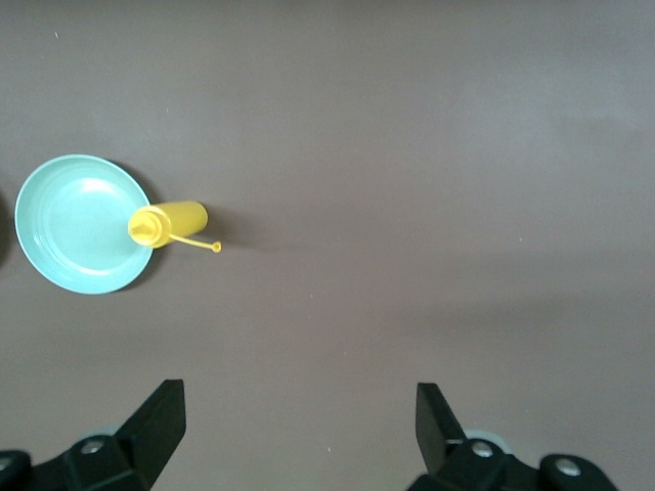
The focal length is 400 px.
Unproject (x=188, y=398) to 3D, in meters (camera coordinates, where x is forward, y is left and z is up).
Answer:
(0.631, 0.227, -0.242)

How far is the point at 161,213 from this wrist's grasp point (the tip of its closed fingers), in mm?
346

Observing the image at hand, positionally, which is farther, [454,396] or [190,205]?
[454,396]

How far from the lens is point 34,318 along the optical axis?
1.999ft

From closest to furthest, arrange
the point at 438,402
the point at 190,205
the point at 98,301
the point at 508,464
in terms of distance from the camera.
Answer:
the point at 508,464 < the point at 438,402 < the point at 190,205 < the point at 98,301

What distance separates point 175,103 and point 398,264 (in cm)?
39.5

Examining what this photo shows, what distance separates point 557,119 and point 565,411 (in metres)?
0.458

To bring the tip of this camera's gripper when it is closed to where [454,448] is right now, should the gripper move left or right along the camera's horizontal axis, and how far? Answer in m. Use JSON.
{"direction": "right", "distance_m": 0.045}

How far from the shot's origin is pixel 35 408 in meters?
0.635

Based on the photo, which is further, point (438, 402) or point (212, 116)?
point (212, 116)

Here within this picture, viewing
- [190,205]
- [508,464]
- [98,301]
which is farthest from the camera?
[98,301]

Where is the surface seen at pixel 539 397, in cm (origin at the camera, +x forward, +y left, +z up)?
(63.0, -33.6, -24.1)

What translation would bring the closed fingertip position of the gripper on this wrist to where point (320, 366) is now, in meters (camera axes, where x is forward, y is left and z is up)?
(0.458, 0.004, -0.128)

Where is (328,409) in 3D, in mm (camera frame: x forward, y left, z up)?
(634, 4, -261)

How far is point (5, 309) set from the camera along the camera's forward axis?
1.991ft

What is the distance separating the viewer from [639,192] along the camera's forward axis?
22.65 inches

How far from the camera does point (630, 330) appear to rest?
61.1 centimetres

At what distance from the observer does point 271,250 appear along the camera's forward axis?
1.935 feet

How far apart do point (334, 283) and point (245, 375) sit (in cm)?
20.6

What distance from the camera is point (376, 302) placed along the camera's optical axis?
603mm

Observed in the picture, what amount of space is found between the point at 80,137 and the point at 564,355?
79.9 centimetres

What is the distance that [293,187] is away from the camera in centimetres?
57.4

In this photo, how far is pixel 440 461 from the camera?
0.115 m

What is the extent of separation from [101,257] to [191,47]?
33.0cm

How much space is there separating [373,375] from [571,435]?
34.4 centimetres

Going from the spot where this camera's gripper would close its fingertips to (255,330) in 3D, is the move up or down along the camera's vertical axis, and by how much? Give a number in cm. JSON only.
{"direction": "down", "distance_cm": 6.9}

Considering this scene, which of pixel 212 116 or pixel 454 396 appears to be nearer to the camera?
pixel 212 116
